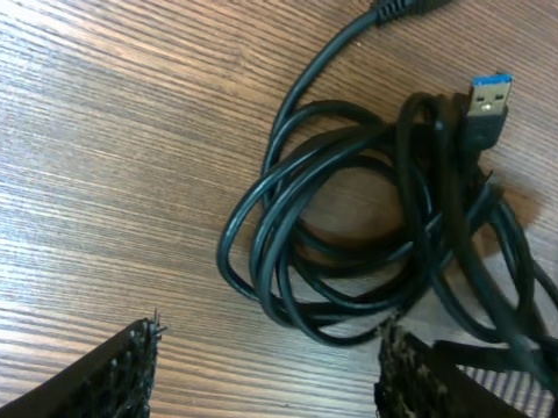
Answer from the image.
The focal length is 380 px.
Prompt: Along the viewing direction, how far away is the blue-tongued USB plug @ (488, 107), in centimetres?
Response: Estimated at 14.4 centimetres.

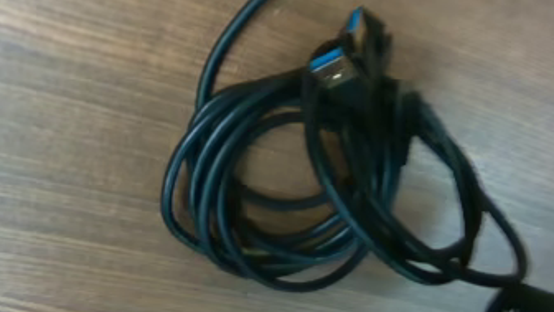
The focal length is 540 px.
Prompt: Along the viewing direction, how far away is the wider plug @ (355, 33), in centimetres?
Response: Estimated at 23.7 centimetres.

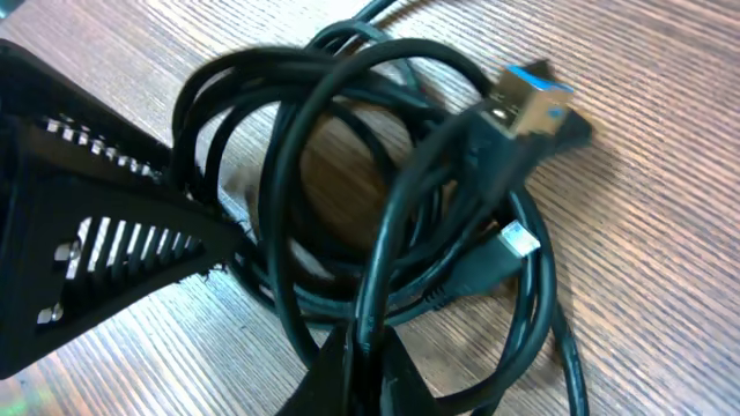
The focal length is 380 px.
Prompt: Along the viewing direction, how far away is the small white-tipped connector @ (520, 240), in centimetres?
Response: Estimated at 11.8 centimetres.

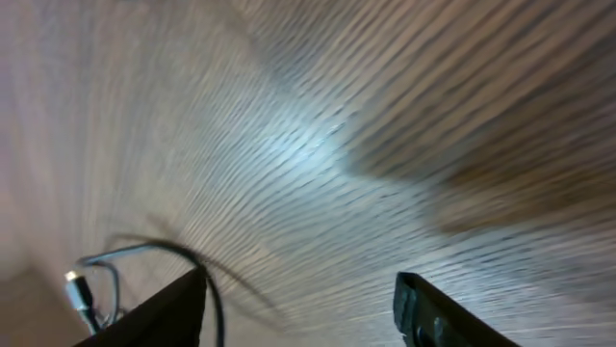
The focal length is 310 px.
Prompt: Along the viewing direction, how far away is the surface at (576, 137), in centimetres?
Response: Estimated at 6.9 centimetres.

